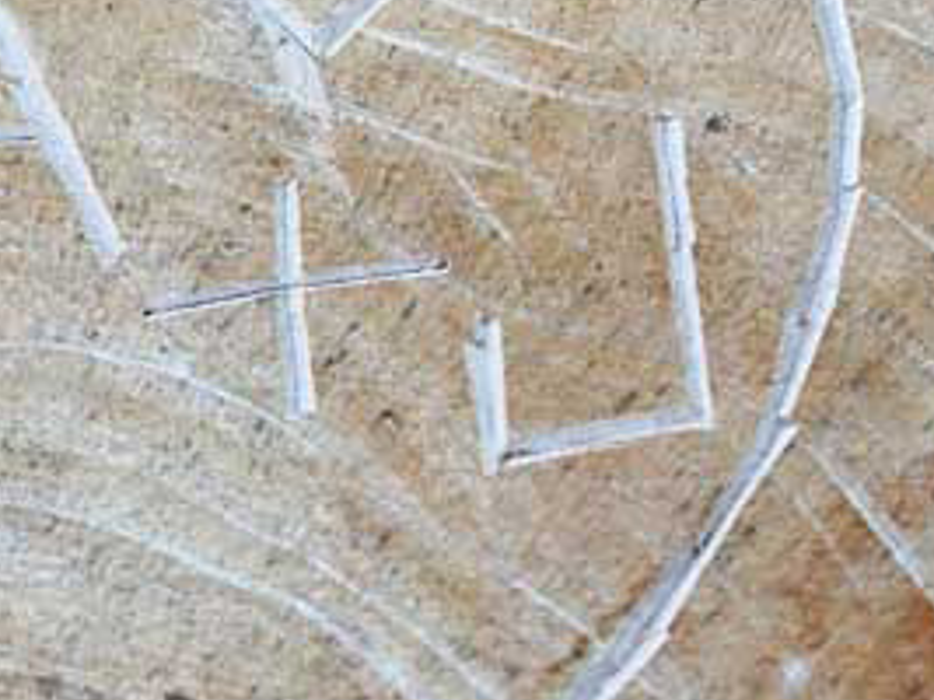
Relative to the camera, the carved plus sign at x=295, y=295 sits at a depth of 22.3 in.
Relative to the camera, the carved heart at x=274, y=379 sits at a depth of 22.3 in.
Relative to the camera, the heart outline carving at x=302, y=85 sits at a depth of 22.3 in.
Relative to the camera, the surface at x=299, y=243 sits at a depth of 22.3 in.
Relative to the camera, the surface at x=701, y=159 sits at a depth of 22.3 in.
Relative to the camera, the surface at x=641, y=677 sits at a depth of 22.2 in.
